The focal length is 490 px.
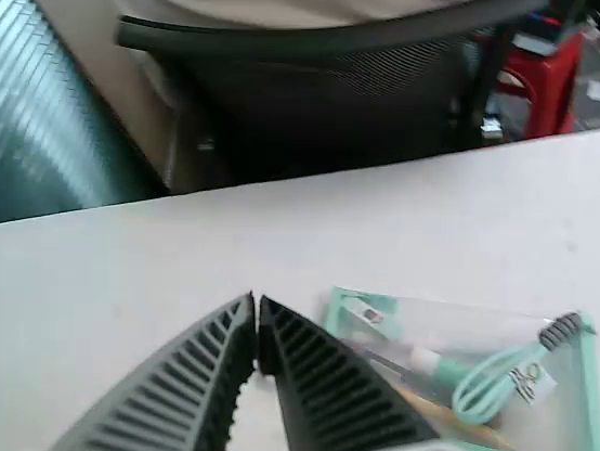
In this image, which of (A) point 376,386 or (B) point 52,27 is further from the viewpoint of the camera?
(B) point 52,27

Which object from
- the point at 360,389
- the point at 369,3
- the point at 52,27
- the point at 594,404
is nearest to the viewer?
the point at 360,389

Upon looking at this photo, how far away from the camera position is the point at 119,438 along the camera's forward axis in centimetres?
8.5

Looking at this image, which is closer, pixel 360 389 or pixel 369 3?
pixel 360 389

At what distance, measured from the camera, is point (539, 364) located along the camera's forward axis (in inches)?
16.21

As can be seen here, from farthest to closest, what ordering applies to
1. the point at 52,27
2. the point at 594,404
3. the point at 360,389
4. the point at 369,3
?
1. the point at 52,27
2. the point at 369,3
3. the point at 594,404
4. the point at 360,389

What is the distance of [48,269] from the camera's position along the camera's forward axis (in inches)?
22.17

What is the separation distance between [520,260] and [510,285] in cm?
3.3

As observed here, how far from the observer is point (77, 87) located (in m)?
1.141

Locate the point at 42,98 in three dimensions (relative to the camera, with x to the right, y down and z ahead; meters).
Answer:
(-0.540, -0.267, 1.012)

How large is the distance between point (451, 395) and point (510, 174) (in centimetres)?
27.8

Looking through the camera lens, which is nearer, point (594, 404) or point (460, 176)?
point (594, 404)

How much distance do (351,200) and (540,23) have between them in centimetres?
106.7

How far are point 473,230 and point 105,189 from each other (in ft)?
3.323

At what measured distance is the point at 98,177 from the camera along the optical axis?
1221mm

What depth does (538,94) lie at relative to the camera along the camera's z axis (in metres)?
1.373

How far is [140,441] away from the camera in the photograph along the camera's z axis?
0.085 metres

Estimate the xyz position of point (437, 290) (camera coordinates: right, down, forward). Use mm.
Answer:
(131, 62, 474)

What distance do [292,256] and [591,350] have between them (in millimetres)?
280

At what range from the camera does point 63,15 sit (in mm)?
1051

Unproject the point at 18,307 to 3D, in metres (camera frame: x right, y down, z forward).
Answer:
(-0.308, 0.090, 0.530)

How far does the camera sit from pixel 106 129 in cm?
127.4

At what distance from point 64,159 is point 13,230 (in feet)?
1.699
